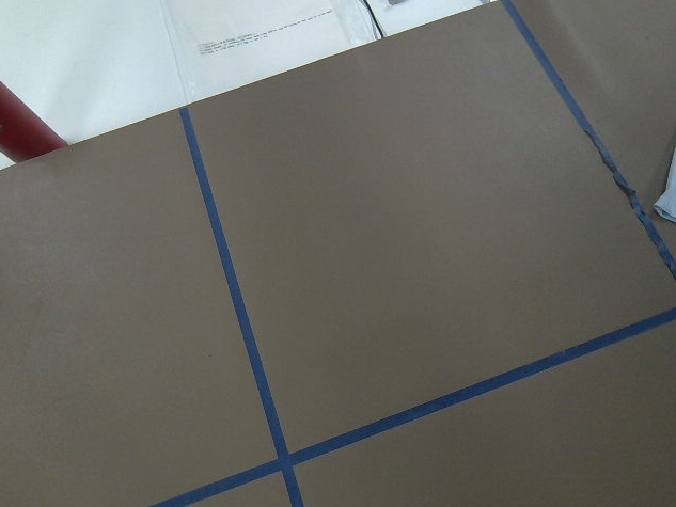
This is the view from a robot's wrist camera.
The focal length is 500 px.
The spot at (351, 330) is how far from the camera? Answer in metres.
Roughly 0.472 metres.
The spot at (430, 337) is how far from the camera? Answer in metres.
Roughly 0.464 metres.
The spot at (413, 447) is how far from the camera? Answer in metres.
Roughly 0.434 metres.
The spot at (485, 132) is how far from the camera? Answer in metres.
Roughly 0.533 metres.
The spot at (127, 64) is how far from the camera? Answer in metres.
Roughly 0.733 metres.
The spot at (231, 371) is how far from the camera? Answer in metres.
Roughly 0.467 metres.
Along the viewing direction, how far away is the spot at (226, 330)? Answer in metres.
Roughly 0.481 metres.
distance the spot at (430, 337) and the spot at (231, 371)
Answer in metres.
Roughly 0.190 metres.
